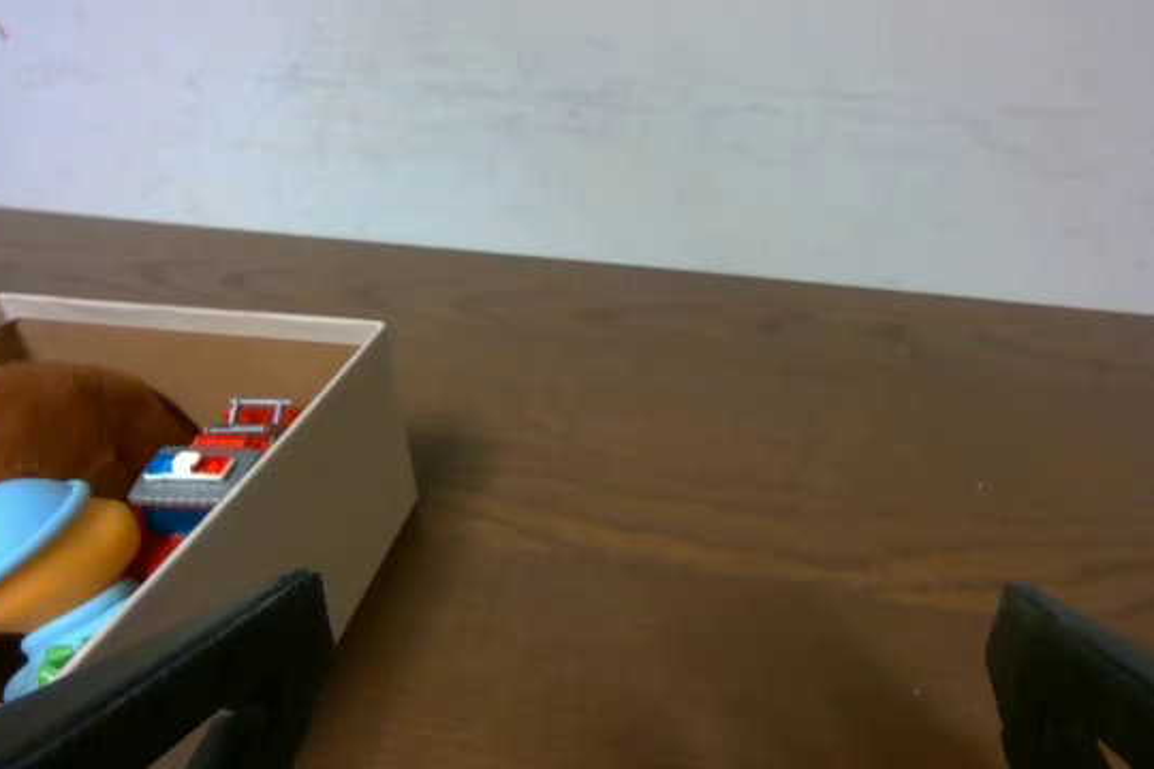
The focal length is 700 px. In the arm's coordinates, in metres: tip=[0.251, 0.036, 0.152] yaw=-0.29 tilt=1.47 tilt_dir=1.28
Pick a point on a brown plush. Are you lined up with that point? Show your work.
Brown plush: at (71, 419)
Going straight down, the gripper lands: below the image
Error right in the image ≈ -0.224 m
Error up in the image ≈ 0.155 m
Image right, in the arm's axes = (cos(yaw), sin(yaw)) = (cos(-0.29), sin(-0.29)) = (0.958, -0.286)
Image up, in the arm's axes = (-sin(yaw), cos(yaw)) = (0.286, 0.958)
Move = error right * image right + error up * image up = -0.224 * (0.958, -0.286) + 0.155 * (0.286, 0.958) = (-0.170, 0.213) m
New position = tip + move = (0.251, 0.036) + (-0.170, 0.213) = (0.081, 0.249) m
Length of the move = sqrt((-0.170)^2 + 0.213^2) = 0.273 m
Lined up (within 0.02 m)? 0.273 >= 0.02, so no
